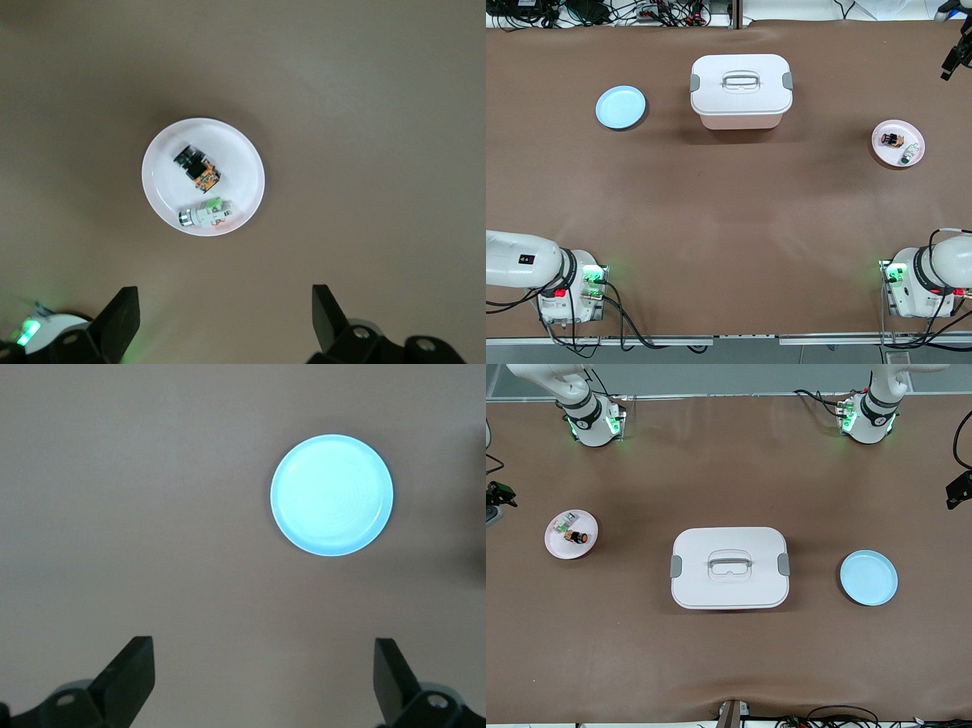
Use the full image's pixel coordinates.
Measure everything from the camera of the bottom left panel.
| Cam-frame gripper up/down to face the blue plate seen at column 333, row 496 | up |
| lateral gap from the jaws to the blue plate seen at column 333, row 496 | right by 8.2 centimetres |
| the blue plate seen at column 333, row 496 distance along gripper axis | 42.5 centimetres |
